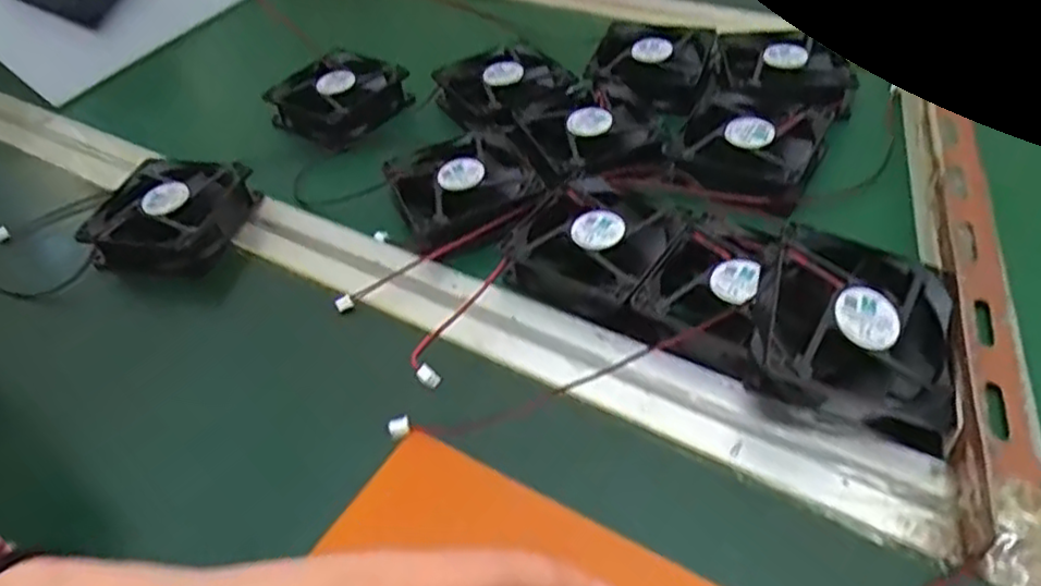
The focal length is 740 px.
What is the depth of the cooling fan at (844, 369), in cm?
32.5
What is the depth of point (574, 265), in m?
0.391
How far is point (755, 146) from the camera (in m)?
0.431
